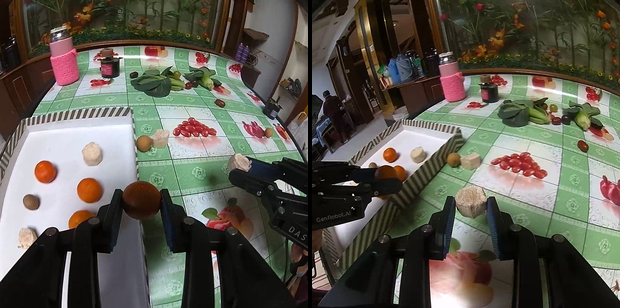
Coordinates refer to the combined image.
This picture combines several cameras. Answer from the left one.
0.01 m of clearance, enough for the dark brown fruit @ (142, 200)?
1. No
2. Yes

1

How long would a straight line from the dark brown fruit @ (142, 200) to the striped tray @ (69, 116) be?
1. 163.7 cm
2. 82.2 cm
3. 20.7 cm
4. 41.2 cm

3

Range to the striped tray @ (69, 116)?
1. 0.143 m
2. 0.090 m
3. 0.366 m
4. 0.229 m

4

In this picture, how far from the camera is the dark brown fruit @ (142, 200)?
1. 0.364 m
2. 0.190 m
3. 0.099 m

3

